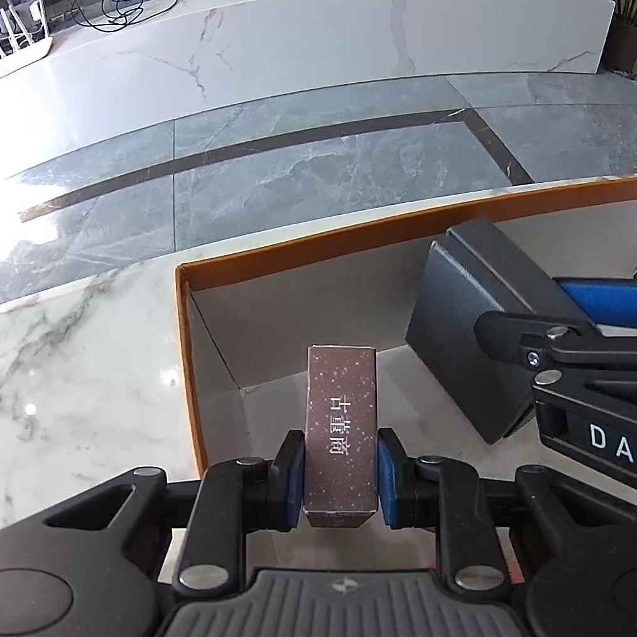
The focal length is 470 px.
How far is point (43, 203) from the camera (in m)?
1.019
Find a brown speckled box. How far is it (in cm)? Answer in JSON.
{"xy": [339, 495], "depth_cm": 13.5}
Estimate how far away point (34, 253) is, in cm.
92.7
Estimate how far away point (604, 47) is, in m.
1.295
